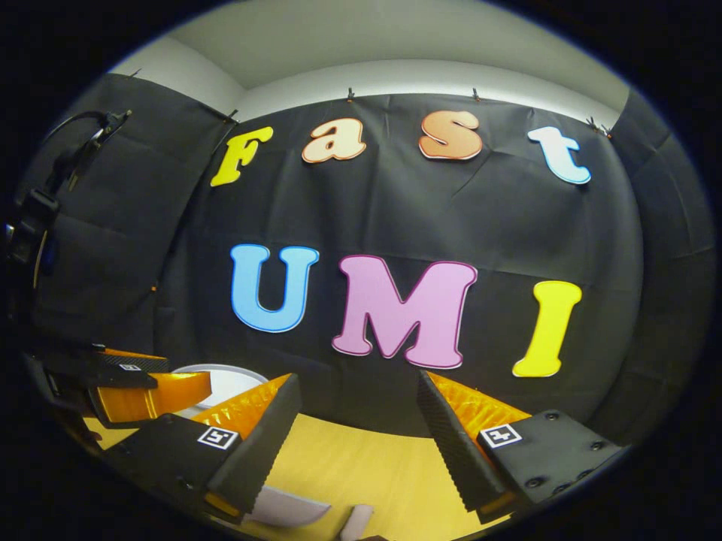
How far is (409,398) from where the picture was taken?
1.180 feet

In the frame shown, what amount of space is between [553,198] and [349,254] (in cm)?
41.9

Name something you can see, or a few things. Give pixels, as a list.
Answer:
- garbage bin (227, 379)
- bench (362, 466)
- dustpan (287, 507)

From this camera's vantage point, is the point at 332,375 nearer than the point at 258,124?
Yes

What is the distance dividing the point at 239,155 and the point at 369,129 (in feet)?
1.222

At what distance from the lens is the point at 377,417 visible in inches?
14.58

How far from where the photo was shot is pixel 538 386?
11.74 inches

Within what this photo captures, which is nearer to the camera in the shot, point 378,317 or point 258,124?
point 378,317

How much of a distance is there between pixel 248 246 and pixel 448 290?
41.4cm

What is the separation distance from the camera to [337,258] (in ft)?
1.371

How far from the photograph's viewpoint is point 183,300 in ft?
1.734

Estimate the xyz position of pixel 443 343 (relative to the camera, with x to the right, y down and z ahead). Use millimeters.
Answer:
(134, 134, 357)

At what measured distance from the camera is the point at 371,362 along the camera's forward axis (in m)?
0.383

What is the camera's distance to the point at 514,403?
310 mm

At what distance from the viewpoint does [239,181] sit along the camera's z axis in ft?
1.726

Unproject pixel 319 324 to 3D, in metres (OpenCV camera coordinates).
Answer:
(-0.075, 0.109, 0.416)

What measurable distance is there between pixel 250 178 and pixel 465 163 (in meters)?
0.493
